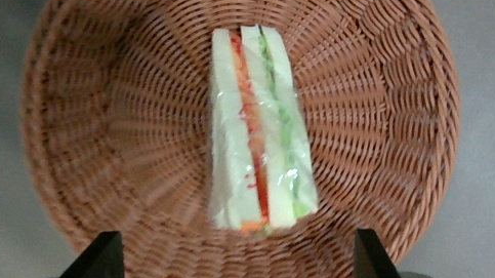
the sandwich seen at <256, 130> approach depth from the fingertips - 0.074 meters
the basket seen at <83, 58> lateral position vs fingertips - Left: 0.135 meters
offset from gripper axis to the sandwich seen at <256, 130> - Left: 0.007 meters, up: 0.025 meters
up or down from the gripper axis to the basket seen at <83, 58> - Up
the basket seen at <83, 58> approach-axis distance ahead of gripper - 0.133 meters
